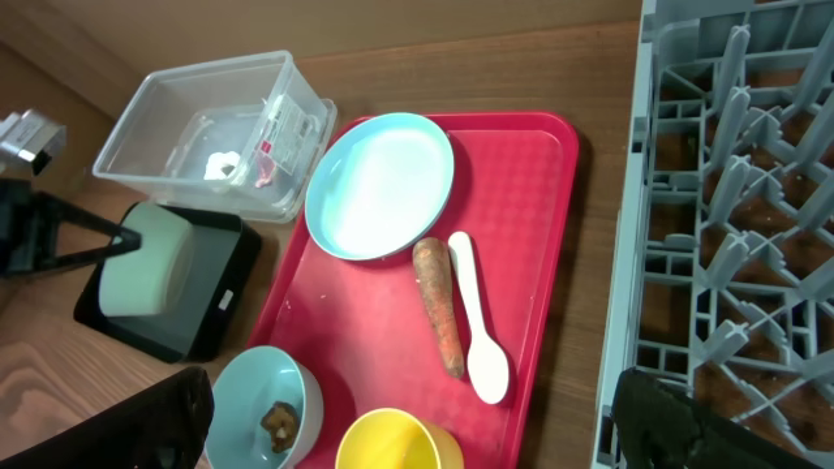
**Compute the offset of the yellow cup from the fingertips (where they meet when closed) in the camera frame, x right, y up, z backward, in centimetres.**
(-1.4, -12.0, -21.9)

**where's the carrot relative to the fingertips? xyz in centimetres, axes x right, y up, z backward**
(1.9, 0.5, -28.7)

